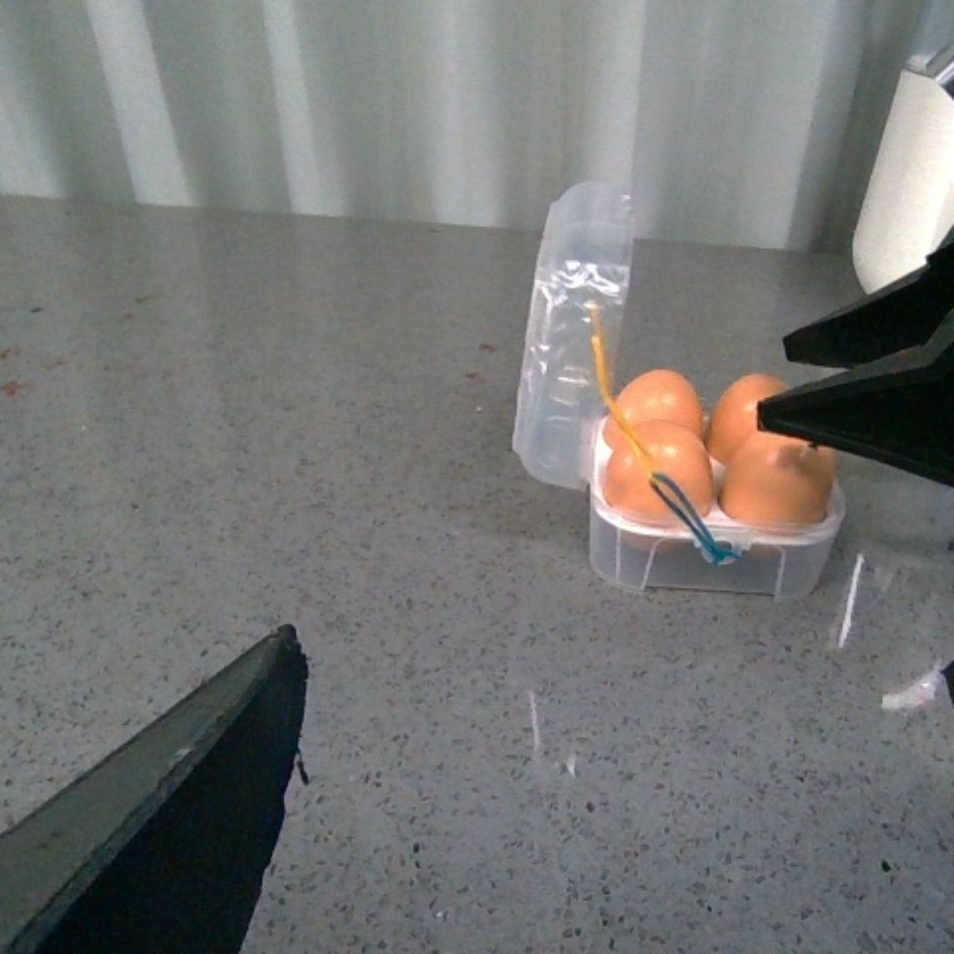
Input: I need to line up with the egg at (732,422). How far sideways?
Output: 0.065m to the right to line up with the egg at (732,422).
Input: How far ahead, along the approach direction, is the box at (587,247) from the gripper fingers?
Output: Around 0.180m forward.
Input: How far in the gripper's pointing direction does the egg at (732,422) lie beyond the fingertips?
Output: Around 0.226m to go.
